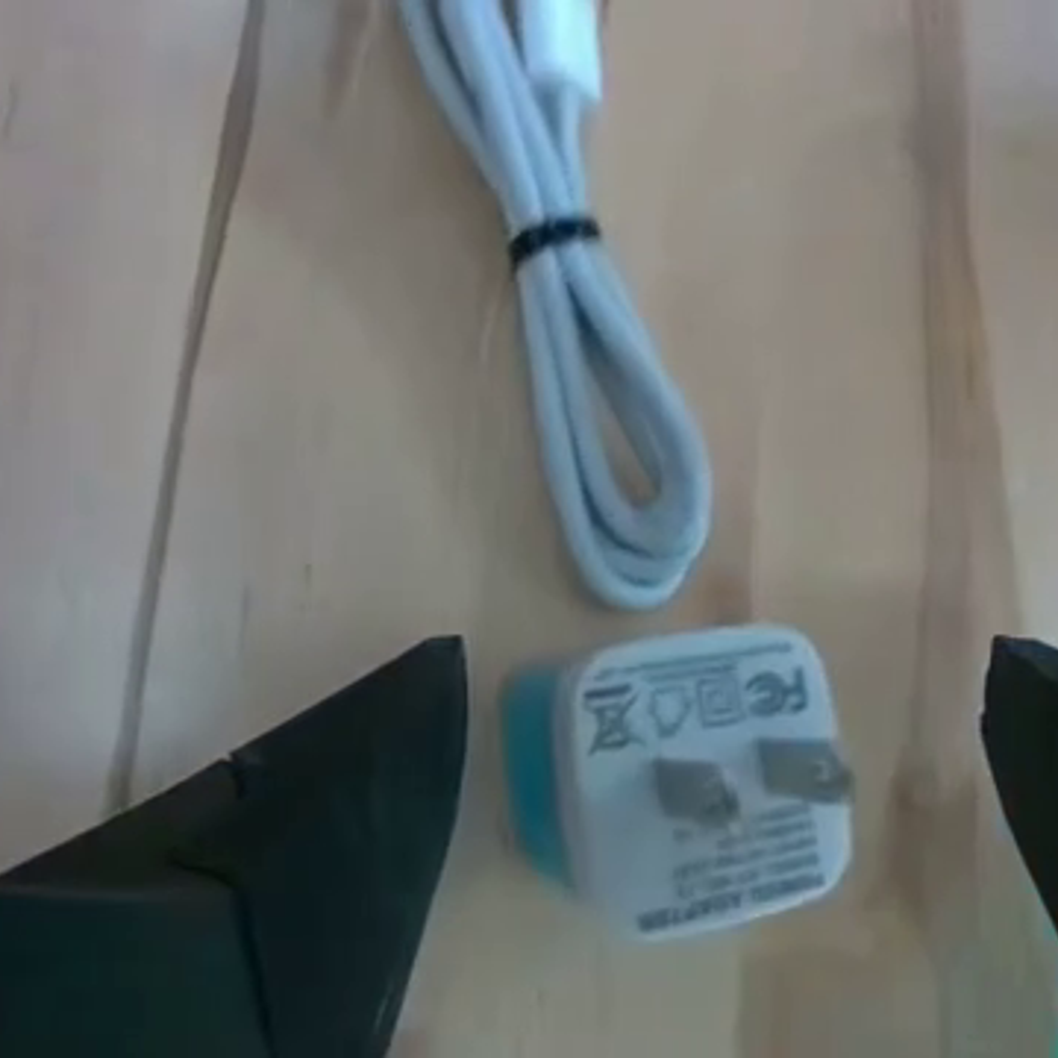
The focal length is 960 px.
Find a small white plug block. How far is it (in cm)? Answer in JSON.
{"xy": [683, 771], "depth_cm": 10.9}
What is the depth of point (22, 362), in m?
0.126
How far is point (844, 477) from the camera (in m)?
0.163
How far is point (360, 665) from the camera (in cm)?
13.2
